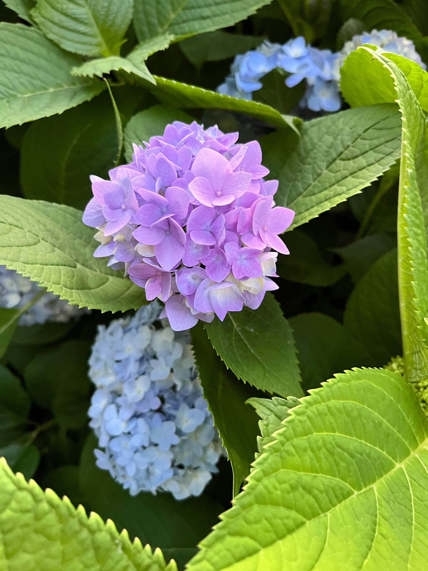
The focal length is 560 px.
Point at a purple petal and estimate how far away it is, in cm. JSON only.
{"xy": [179, 313], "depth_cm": 34.7}
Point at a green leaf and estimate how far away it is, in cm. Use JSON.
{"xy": [226, 407], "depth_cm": 38.6}
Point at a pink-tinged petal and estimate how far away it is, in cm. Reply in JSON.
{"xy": [211, 168], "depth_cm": 33.1}
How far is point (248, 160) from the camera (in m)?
0.36
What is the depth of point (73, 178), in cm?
48.2
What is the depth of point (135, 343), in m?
0.42
